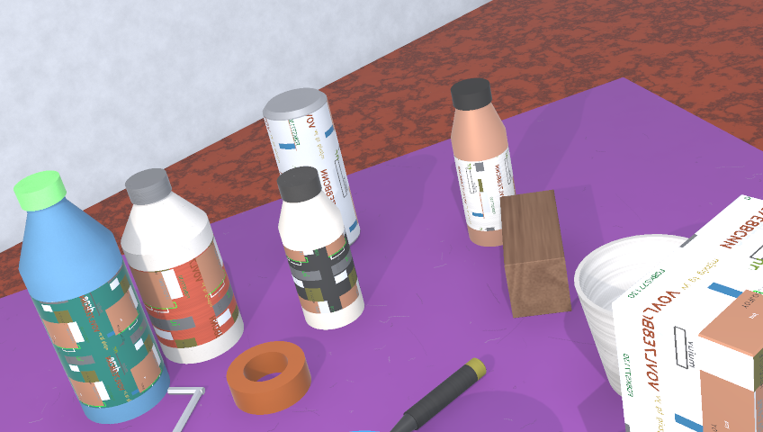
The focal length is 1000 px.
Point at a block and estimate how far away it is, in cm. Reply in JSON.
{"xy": [534, 255], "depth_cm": 69.4}
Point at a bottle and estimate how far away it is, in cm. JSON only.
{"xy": [88, 304], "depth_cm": 65.6}
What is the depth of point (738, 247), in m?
0.449
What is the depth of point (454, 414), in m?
0.640
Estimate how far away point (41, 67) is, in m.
2.808
